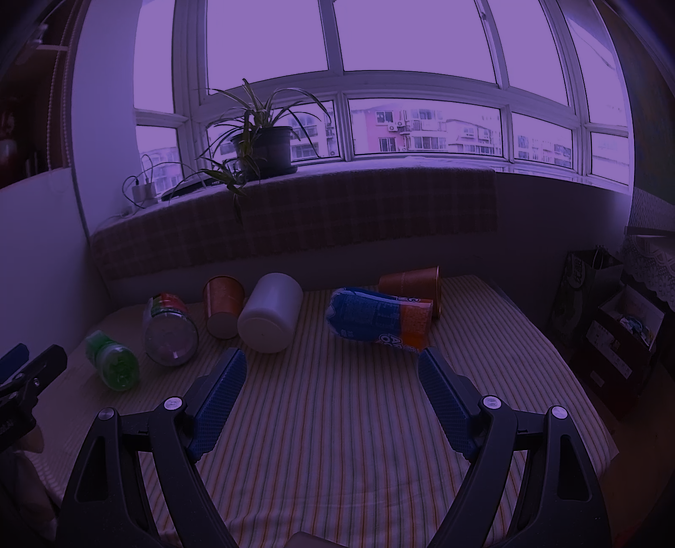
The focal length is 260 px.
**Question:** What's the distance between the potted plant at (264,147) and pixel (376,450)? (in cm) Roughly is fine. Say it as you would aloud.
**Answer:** fifty-six centimetres

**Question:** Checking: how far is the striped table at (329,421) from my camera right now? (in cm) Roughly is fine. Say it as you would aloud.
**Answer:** twenty-two centimetres

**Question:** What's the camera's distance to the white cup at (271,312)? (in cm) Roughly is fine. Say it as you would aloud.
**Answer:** twenty-nine centimetres

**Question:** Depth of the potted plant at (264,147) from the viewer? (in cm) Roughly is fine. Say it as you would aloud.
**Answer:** forty-nine centimetres

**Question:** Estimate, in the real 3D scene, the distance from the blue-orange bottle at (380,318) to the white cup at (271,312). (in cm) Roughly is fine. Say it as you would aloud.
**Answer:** twelve centimetres

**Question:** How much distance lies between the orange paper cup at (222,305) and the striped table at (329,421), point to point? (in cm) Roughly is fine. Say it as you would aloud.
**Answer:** twenty-one centimetres

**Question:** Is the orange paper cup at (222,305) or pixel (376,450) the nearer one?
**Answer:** pixel (376,450)

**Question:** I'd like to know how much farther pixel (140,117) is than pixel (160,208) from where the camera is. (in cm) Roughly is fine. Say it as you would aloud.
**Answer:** sixteen centimetres

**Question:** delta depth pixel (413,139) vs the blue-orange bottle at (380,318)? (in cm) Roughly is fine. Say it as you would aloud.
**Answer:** seventy-six centimetres

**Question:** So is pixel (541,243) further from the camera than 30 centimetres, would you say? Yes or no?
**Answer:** yes

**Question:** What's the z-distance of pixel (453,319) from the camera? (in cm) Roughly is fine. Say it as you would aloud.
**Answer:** thirty-three centimetres

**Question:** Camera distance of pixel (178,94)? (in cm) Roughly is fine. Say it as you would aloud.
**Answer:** eighty centimetres

